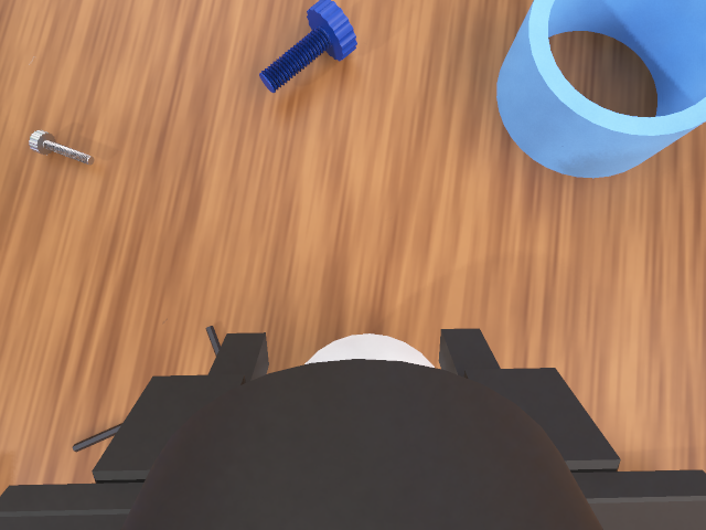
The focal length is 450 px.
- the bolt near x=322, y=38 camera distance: 22.7 cm
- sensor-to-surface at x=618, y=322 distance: 21.7 cm
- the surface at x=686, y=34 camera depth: 21.1 cm
